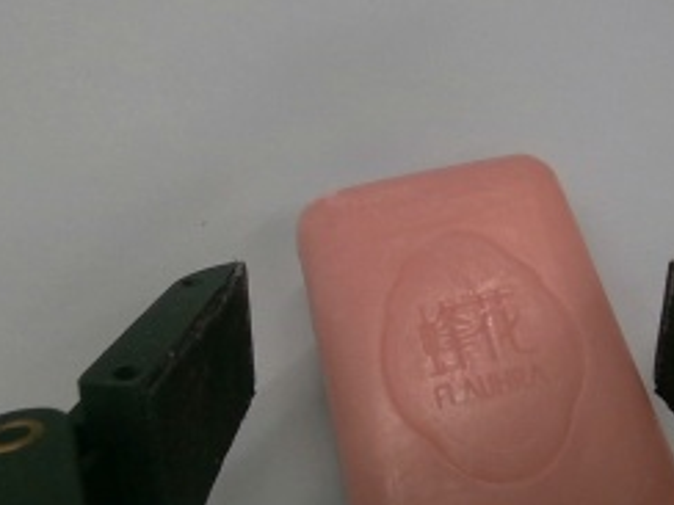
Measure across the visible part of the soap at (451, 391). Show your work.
Physical span ≈ 5.0 cm
Opposite edges: (333, 415), (628, 356)
Span in the image = √((628 − 333)² + (415 − 356)²) = 301 px
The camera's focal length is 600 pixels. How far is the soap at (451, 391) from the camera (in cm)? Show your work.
Distance = focal length × physical span ÷ span in the image = 600 × 5.0 ÷ 301 = 10.0 cm
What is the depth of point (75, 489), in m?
0.057
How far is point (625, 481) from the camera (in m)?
0.091
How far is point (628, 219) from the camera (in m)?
0.142
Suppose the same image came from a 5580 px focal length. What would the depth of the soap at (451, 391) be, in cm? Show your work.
Distance = focal length × physical span ÷ span in the image = 5580 × 5.0 ÷ 301 = 92.7 cm
